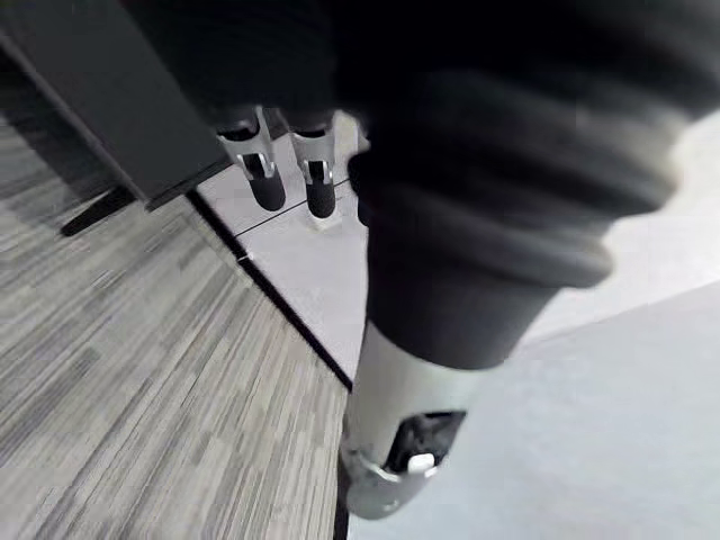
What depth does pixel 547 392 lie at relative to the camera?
3.431 feet

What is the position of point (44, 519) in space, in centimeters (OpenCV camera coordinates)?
(-47.1, 34.7, 48.4)

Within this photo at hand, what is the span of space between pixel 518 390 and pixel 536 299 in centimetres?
114.5

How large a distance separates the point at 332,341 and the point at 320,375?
19.0 centimetres

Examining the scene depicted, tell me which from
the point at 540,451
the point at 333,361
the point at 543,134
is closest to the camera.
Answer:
the point at 543,134

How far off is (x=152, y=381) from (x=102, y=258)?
0.286 m

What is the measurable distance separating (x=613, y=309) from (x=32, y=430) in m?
1.514

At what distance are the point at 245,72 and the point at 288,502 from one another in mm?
1087

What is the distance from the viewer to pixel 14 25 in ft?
1.343

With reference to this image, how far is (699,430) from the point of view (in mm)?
808

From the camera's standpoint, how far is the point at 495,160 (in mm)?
66

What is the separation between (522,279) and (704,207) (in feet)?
4.268

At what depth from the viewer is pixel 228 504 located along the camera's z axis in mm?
764

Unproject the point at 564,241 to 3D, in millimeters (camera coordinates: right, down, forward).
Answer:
(47, -10, 81)

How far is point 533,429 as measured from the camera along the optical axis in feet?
3.211

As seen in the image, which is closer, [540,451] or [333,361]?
[540,451]

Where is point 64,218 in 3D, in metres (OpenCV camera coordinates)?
(-0.617, -0.128, 0.692)

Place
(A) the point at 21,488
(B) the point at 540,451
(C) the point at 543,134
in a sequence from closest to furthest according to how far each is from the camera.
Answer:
(C) the point at 543,134 → (A) the point at 21,488 → (B) the point at 540,451

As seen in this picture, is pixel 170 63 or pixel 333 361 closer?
pixel 170 63

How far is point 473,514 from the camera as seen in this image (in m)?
0.885

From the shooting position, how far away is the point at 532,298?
9.0 centimetres

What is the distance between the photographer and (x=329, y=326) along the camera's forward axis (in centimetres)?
121.0

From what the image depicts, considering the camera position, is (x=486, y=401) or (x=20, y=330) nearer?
(x=20, y=330)
